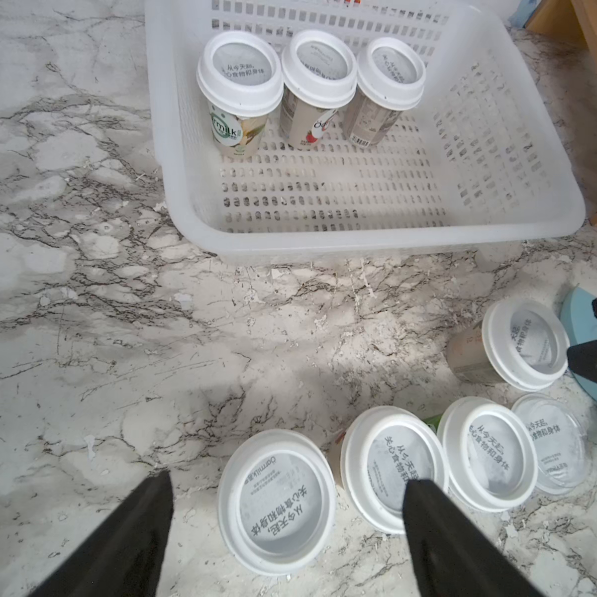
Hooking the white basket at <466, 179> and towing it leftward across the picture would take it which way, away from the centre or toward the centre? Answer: toward the centre
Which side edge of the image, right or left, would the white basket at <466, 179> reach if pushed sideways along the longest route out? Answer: left
